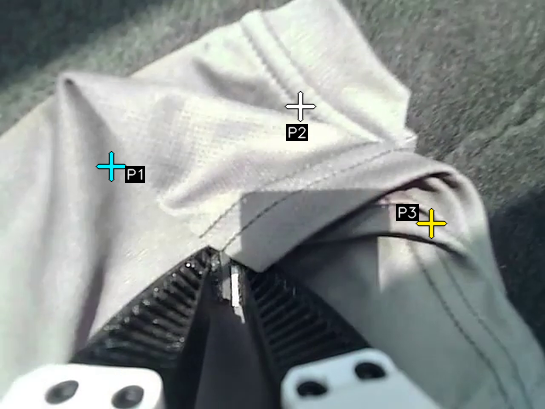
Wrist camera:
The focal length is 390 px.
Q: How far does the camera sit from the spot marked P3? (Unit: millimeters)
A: 134 mm.
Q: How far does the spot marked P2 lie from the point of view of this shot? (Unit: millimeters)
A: 128 mm.
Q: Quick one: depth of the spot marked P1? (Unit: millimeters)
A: 122 mm.
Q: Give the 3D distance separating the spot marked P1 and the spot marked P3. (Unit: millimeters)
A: 108 mm.
